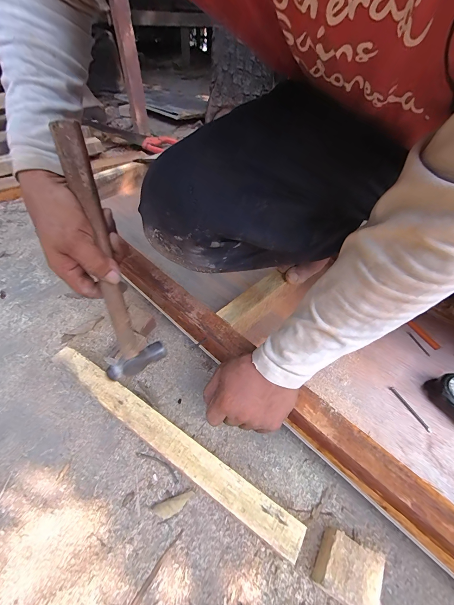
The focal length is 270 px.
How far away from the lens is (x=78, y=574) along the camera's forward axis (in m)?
0.319

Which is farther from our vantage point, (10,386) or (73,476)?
(10,386)

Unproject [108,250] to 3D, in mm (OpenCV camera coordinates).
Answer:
(-134, -59, 308)

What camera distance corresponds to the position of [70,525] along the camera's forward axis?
34.8cm

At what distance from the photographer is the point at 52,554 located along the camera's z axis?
330 millimetres

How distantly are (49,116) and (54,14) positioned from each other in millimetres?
94

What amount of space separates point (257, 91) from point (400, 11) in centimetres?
121.5

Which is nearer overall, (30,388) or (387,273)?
(387,273)

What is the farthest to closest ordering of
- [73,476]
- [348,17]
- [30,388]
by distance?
[30,388]
[73,476]
[348,17]

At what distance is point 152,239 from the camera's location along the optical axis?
0.252 meters

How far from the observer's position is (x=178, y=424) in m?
0.430

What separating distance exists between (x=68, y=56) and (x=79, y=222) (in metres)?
0.175

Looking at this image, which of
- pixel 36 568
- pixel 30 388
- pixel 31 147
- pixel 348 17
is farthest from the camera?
pixel 30 388

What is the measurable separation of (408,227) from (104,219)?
290 mm

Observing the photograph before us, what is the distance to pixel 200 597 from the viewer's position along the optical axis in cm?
30.9

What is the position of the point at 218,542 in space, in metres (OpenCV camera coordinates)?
(-0.010, 0.301, 0.340)

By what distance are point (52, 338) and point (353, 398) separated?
0.549 meters

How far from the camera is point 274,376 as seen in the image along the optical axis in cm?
32.5

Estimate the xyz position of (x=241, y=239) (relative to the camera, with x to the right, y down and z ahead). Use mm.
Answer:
(13, -57, 244)

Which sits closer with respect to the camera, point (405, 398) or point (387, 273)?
point (387, 273)

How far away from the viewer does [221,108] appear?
118.3cm

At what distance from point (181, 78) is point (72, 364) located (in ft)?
8.412

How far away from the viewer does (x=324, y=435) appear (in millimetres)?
333
